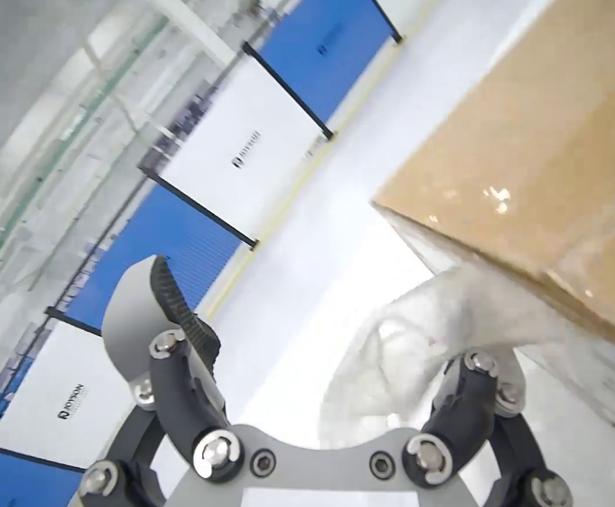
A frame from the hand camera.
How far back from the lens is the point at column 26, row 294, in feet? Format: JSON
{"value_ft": 21.6}
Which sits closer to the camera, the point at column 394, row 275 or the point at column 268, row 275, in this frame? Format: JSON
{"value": "point at column 394, row 275"}
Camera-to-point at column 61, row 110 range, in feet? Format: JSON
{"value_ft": 19.0}
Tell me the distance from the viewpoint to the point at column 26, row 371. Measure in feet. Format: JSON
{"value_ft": 7.3}
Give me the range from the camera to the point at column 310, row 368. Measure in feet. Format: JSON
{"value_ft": 4.3}
